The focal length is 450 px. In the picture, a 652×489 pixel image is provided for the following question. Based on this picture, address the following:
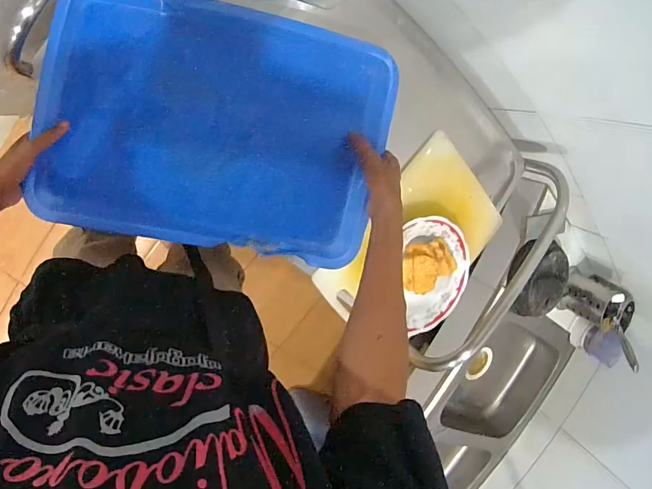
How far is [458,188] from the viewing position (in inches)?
30.12

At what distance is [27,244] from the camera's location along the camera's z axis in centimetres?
110.7

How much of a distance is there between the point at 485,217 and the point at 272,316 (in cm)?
81.6

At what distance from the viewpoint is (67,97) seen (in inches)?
18.15

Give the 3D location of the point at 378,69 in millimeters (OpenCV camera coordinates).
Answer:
(85, -245, 606)

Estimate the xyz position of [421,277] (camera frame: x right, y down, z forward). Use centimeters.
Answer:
(15.9, 5.4, 73.0)

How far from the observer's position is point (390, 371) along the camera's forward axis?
427 millimetres

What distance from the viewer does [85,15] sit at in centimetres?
43.4

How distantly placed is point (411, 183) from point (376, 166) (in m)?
0.182

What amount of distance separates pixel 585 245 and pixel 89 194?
116.1 cm

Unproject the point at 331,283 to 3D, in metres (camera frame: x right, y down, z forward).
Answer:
(0.009, 0.061, 0.714)

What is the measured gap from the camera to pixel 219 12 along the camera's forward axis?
51.0cm

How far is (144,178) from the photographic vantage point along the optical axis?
53.8 cm

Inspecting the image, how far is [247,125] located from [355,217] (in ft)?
0.662

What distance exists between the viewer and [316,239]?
655 millimetres

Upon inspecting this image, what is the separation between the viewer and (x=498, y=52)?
0.694 meters
